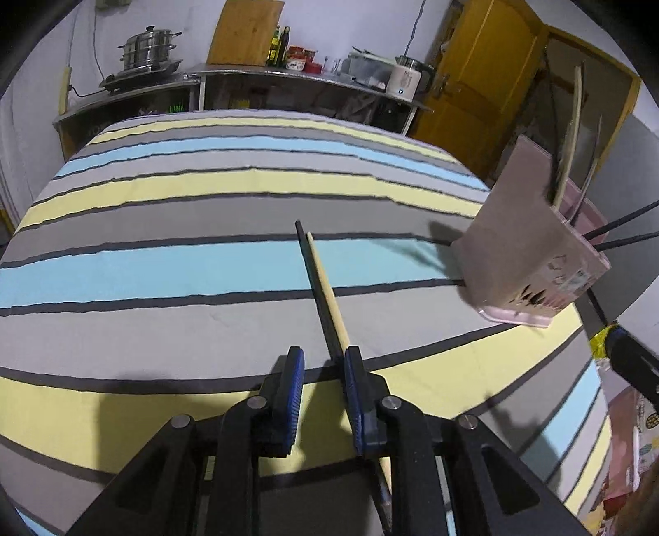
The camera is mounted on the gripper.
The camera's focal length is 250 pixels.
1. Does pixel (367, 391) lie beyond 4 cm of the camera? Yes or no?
Yes.
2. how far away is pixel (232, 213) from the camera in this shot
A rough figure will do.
19 cm.
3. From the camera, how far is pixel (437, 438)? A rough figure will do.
7 cm.
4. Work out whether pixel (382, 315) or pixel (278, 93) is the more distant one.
Pixel (278, 93).
